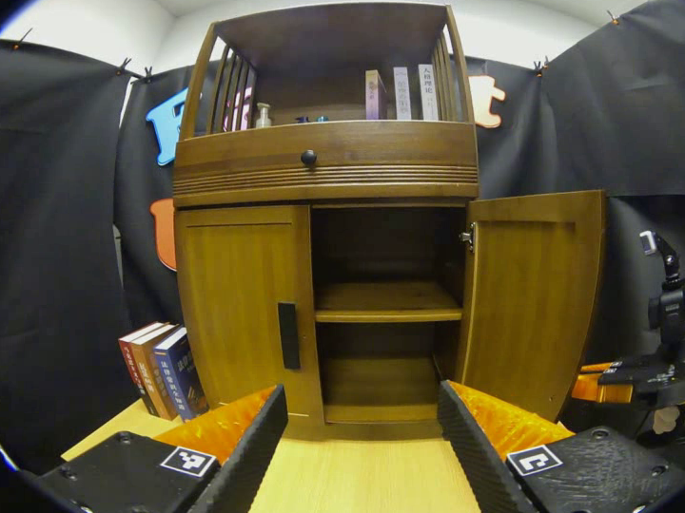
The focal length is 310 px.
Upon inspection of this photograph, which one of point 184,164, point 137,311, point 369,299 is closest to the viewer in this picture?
point 184,164

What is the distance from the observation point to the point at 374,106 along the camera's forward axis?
620 millimetres

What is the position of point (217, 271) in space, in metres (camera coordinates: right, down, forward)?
(-0.218, 0.029, 0.497)

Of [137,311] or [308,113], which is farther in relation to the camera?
[137,311]

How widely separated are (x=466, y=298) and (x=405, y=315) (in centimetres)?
10.6

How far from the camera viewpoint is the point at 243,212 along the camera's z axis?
47.5 centimetres

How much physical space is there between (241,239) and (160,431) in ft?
1.94

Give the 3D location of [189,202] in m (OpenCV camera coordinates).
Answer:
(-0.270, -0.106, 0.480)

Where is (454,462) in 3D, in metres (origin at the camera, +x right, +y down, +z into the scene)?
(0.199, 0.443, 0.419)

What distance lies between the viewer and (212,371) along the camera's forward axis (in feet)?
1.77

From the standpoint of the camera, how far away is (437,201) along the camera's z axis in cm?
44.2

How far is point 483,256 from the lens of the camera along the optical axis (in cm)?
40.6

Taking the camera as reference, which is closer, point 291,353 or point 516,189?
point 291,353

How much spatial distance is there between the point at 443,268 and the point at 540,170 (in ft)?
2.19

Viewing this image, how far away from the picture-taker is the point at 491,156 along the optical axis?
903 millimetres

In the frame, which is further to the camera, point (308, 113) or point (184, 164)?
point (308, 113)

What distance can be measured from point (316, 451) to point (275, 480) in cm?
12.4

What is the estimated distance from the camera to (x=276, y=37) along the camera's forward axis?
552 mm

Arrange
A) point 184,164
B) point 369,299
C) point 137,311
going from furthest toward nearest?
point 137,311 → point 369,299 → point 184,164

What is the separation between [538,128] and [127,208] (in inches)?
61.68

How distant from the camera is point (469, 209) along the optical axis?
433mm

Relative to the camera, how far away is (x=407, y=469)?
415mm

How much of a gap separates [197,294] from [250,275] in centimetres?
12.1
